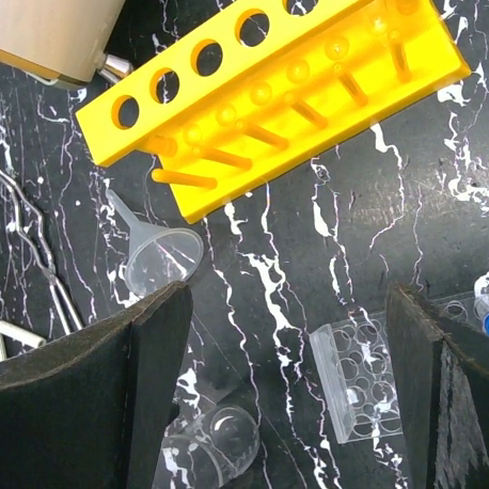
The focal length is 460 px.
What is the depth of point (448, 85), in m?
0.31
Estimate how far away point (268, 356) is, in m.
0.36
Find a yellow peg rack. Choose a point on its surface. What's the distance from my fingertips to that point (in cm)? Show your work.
Where the fingertips would meet: pixel (284, 292), depth ≈ 14.9 cm
Yellow peg rack: pixel (369, 67), depth ≈ 31.4 cm
Ahead = object depth - fingertip depth = 31.4 - 14.9 = 16.5 cm
Right of the fingertips ≈ 4.9 cm
Down from the fingertips ≈ -13.3 cm
Distance = sqrt(ahead^2 + right^2 + down^2) = sqrt(16.5^2 + 4.9^2 + (-13.3)^2) = 21.8 cm
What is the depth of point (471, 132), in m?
0.31
